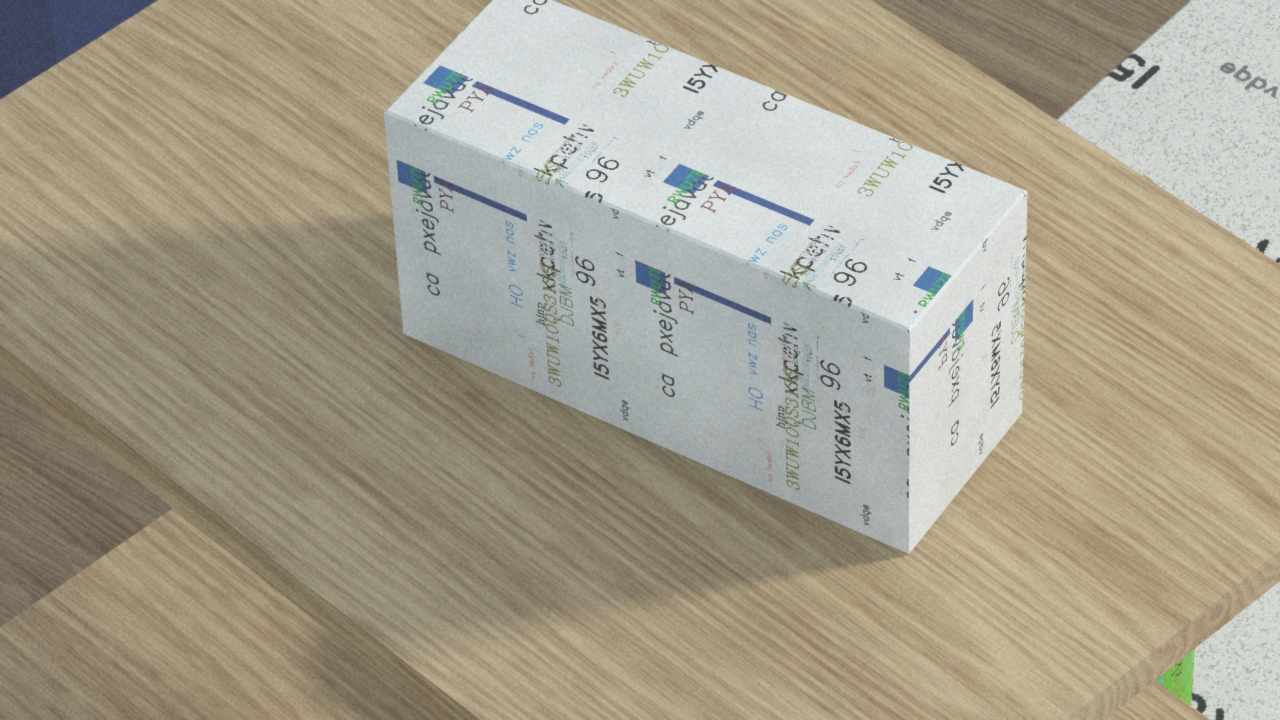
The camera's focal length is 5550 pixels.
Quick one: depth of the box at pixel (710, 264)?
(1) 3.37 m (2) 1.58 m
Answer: 2
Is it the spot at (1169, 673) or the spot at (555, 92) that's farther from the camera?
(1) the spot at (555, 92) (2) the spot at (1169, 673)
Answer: 2
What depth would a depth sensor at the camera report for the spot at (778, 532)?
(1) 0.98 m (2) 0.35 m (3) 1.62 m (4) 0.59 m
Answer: 3
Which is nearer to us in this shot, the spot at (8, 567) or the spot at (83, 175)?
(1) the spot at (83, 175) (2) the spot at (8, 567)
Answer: 1
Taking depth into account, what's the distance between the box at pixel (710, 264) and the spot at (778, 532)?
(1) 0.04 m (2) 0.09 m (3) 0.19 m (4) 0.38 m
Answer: 2
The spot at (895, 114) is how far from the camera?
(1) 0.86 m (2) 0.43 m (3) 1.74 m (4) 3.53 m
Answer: 3
